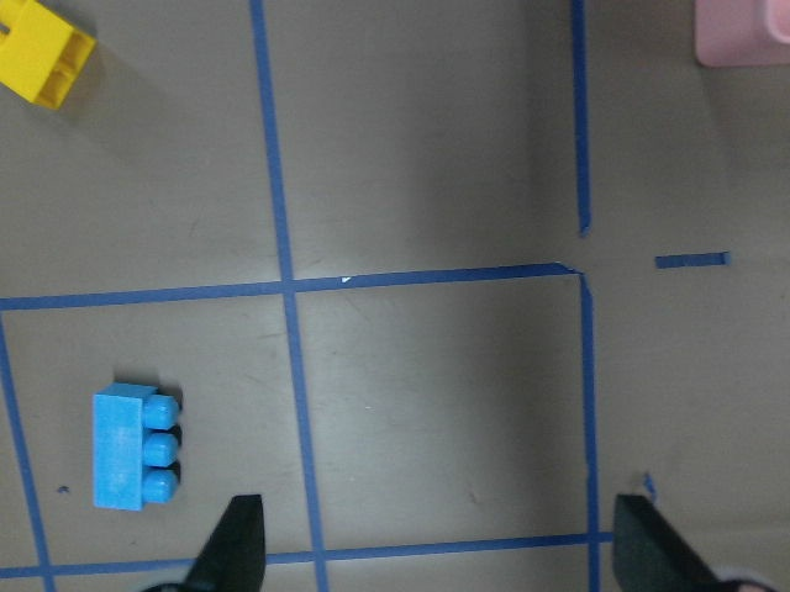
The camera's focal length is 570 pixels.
What's the planar correction from the current tool axis to the yellow block at x=45, y=49?
Left by 267 millimeters, up by 209 millimeters
side-to-side offset of the blue block at x=132, y=453 from fingertips
Left by 224 millimeters
How far in the gripper's pointing direction does the yellow block at x=45, y=49 lie beyond the fingertips?
271 millimeters
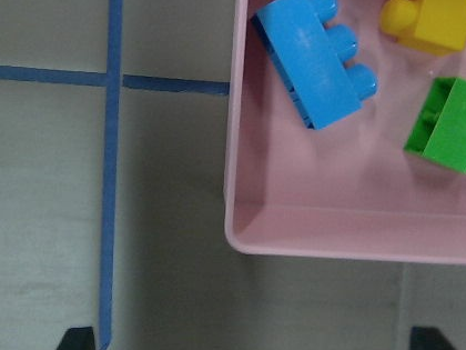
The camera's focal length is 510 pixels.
What's the planar correction from the current tool axis to the blue block at x=307, y=52?
Right by 52 millimeters, up by 104 millimeters
side-to-side offset of the yellow block at x=428, y=19 from fingertips
Right by 137 millimeters
How far in the gripper's pointing direction does the yellow block at x=428, y=19 lie beyond the fingertips?
214 millimeters
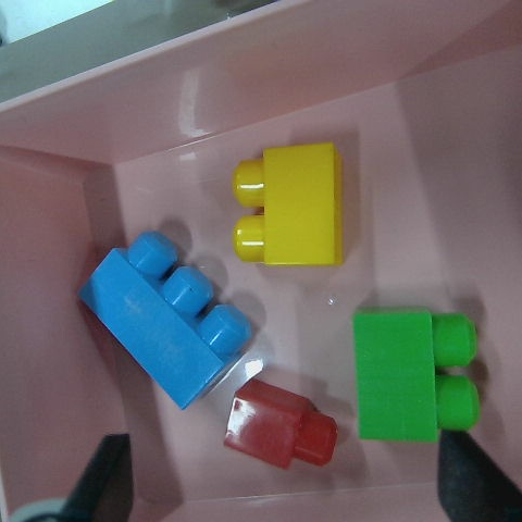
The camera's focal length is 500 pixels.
What's the planar correction from the current tool axis to the blue block at x=149, y=310?
Left by 66 millimeters, up by 19 millimeters
side-to-side offset of the green block at x=408, y=401 from fingertips
Right by 68 millimeters
How far in the gripper's pointing direction does the blue block at x=149, y=310 lie beyond the fingertips?
127 millimeters
